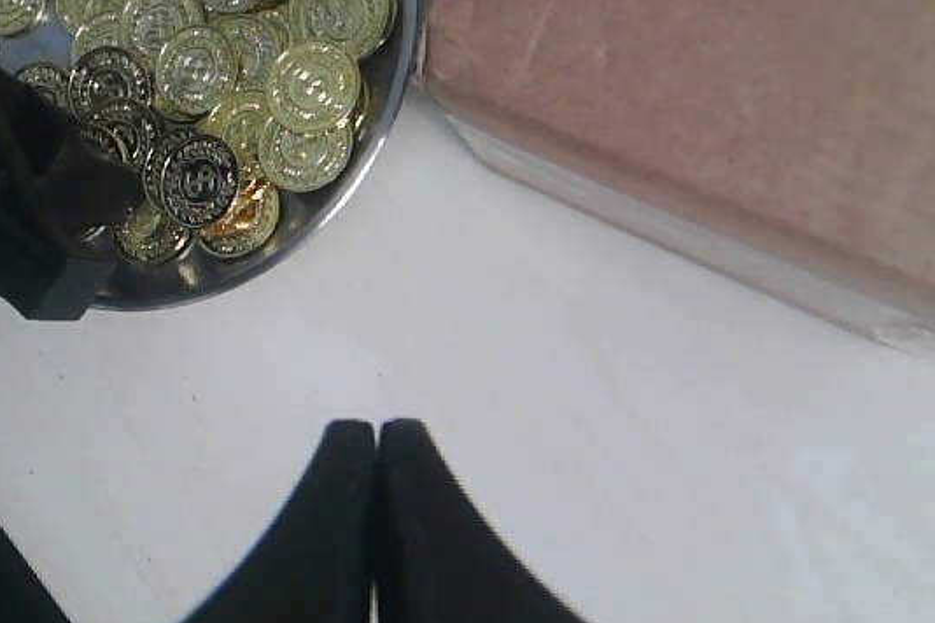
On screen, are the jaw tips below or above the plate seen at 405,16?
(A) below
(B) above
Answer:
A
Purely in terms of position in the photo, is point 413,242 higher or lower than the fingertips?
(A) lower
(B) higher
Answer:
B
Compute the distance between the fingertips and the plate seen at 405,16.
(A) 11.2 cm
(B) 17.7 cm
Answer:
B
